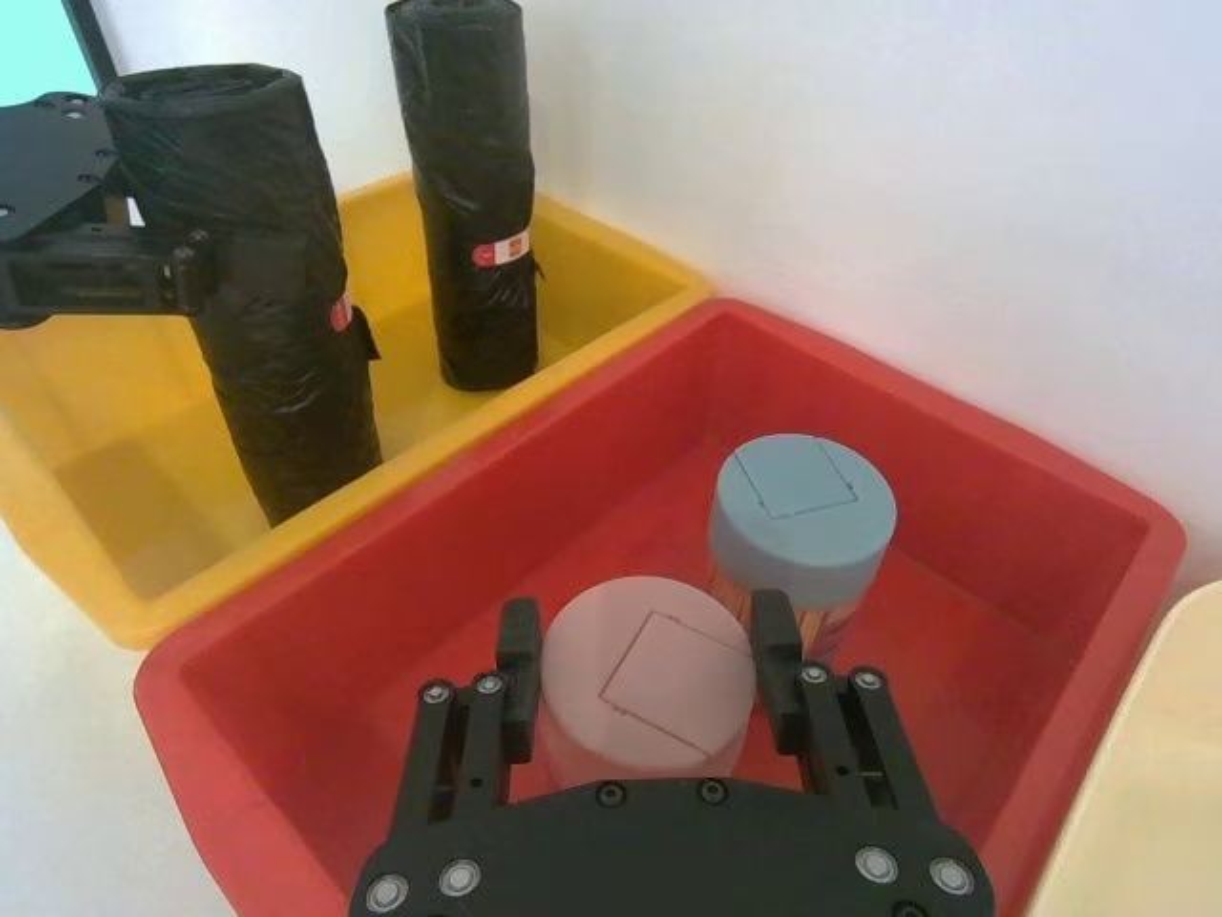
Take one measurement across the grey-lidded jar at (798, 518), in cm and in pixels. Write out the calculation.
True span ≈ 4.6 cm
Endpoints: (717, 484), (884, 555)
Span in pixels = sqrt((884 - 717)^2 + (555 - 484)^2) = 181 px
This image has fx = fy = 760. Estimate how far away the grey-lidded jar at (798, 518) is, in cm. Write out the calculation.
Distance = focal length * true span / span in pixels = 760 * 4.6 / 181 = 19.3 cm
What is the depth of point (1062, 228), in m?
0.21
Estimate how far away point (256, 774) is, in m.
0.16
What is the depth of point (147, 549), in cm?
28.1
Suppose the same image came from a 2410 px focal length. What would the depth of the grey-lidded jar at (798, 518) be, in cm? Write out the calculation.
Distance = focal length * true span / span in pixels = 2410 * 4.6 / 181 = 61.2 cm
